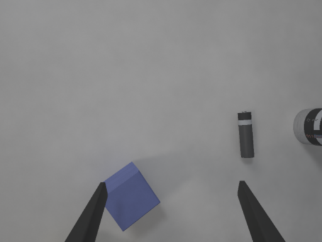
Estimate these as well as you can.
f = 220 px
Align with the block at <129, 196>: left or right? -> left
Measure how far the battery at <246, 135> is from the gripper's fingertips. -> 13.1 centimetres
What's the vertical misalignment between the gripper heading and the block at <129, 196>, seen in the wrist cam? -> down: 3.1 centimetres
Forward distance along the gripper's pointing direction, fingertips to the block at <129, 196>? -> 2.0 centimetres
